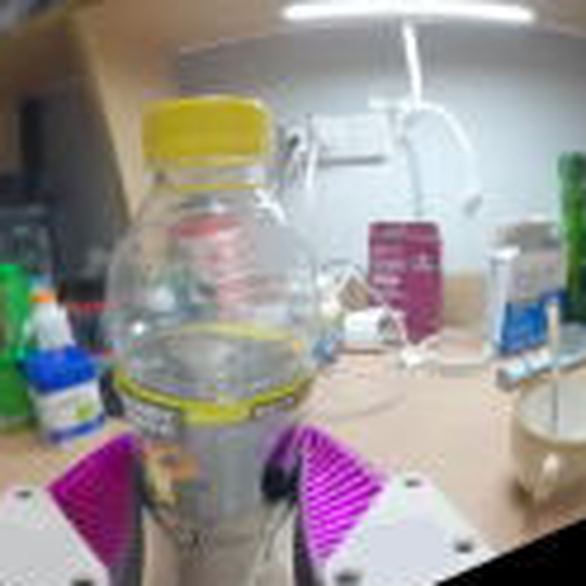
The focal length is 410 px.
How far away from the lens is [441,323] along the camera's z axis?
60.5cm

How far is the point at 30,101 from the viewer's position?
73.0 cm

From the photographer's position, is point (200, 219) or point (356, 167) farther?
point (356, 167)

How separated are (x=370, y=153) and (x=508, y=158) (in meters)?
0.270

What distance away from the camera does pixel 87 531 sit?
2.89 inches

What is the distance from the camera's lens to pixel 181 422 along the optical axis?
8.9cm

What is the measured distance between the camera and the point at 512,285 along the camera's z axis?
453mm

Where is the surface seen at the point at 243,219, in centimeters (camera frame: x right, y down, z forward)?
(-1.1, -1.6, 8.9)

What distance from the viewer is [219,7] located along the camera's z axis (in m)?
0.416

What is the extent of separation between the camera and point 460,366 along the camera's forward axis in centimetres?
46.8

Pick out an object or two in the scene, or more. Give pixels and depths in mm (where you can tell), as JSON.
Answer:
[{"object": "red box", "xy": [404, 271], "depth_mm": 546}, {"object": "wooden desk", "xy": [446, 446], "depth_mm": 333}, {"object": "small white cup", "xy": [569, 437]}, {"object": "green bottle", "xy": [574, 229]}, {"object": "clear plastic water bottle", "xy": [215, 328]}]

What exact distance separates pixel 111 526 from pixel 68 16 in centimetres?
50.1

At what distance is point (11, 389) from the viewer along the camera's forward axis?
13.10 inches

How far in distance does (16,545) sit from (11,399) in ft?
1.173

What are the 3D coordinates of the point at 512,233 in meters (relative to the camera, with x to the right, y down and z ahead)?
(0.274, -0.065, 0.452)

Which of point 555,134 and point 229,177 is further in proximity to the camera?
point 555,134

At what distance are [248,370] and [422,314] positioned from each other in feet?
1.654

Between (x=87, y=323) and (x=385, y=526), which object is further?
(x=87, y=323)
